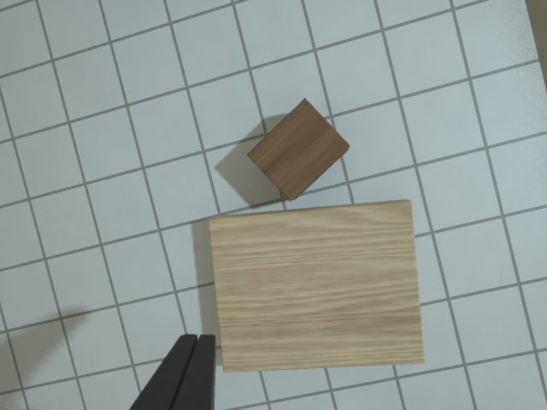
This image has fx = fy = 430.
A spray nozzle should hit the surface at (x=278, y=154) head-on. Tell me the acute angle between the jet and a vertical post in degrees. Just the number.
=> 0
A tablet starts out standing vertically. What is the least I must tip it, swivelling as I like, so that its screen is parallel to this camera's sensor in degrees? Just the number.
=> 81
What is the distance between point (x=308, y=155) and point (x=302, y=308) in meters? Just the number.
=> 0.09
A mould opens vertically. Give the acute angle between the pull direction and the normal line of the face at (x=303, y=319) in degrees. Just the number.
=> 0
